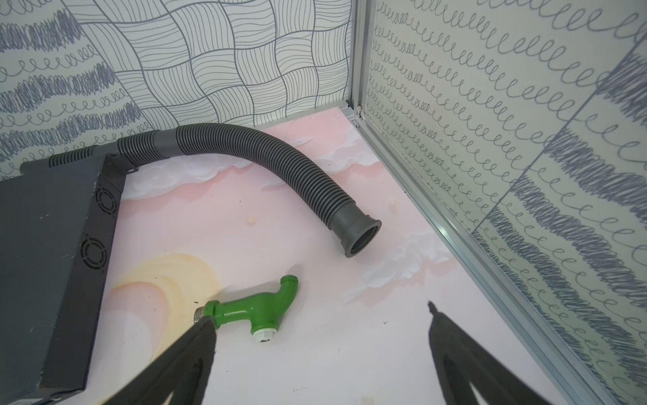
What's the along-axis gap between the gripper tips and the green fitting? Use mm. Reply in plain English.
96 mm ahead.
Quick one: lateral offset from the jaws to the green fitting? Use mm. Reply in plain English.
67 mm to the left to line up with the green fitting.
